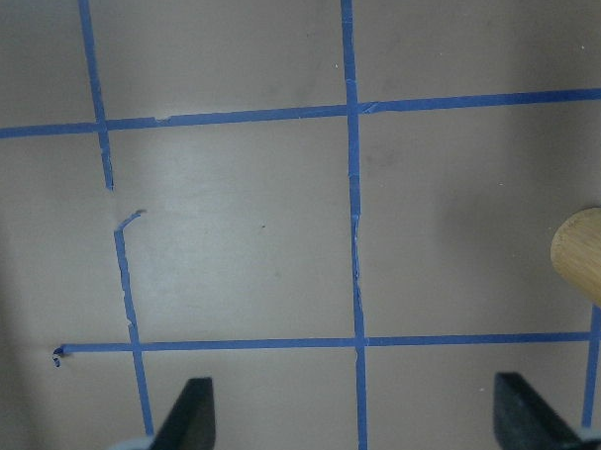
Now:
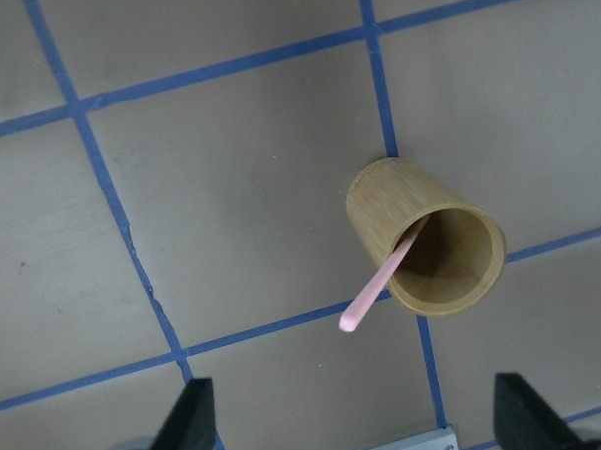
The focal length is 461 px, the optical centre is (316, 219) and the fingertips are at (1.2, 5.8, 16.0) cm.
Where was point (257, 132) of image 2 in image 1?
[493, 159]
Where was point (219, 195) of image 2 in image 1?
[442, 207]
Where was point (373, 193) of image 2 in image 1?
out of view
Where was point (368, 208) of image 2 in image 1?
[598, 243]
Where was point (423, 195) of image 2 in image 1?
out of view
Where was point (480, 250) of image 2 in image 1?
out of view
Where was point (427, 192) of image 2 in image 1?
out of view
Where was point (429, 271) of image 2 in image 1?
out of view
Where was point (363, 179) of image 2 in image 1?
[582, 220]
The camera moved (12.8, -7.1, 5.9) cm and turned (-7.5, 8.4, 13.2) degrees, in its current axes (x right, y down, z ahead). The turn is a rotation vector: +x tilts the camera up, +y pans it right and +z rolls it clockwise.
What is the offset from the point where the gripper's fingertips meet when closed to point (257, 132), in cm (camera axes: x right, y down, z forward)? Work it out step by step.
Match in image 1: (493, 159)
Lens distortion: small
With the camera's turn undone = (493, 159) rotated by (7.5, -8.4, -13.2) degrees = (399, 69)
Disparity in x = 399 - 257 = 142 px
Pixels from centre = 399 - 316 = 83 px
Depth = (focal length · move right - pixels from centre · move ahead) / disparity = (461 · 12.8 - 83 · 5.9) / 142 = (5900.8 - 489.7) / 142 = 5411.1 / 142 = 38.1 cm
Right of the camera = (x - centre x) · depth / focal length = (257 - 316) · 38.1 / 461 = -4.9 cm
Down from the camera = (y - centre y) · depth / focal length = (132 - 219) · 38.1 / 461 = -7.2 cm
From the fingertips = (right, down, depth) - fingertips = (-4.9, -7.2, 38.1) - (1.2, 5.8, 16.0) = (-6.1, -13.0, 22.1) cm
Between the fingers? no
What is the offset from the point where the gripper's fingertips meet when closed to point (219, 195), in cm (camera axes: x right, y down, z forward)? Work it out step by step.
Match in image 1: (442, 207)
Lens distortion: small
With the camera's turn undone = (442, 207) rotated by (7.5, -8.4, -13.2) degrees = (361, 127)
Disparity in x = 361 - 219 = 142 px
Pixels from centre = 361 - 316 = 45 px
Depth = (focal length · move right - pixels from centre · move ahead) / disparity = (461 · 12.8 - 45 · 5.9) / 142 = (5900.8 - 265.5) / 142 = 5635.3 / 142 = 39.7 cm
Right of the camera = (x - centre x) · depth / focal length = (219 - 316) · 39.7 / 461 = -8.4 cm
Down from the camera = (y - centre y) · depth / focal length = (195 - 219) · 39.7 / 461 = -2.1 cm
From the fingertips = (right, down, depth) - fingertips = (-8.4, -2.1, 39.7) - (1.2, 5.8, 16.0) = (-9.6, -7.9, 23.7) cm
Between the fingers? no
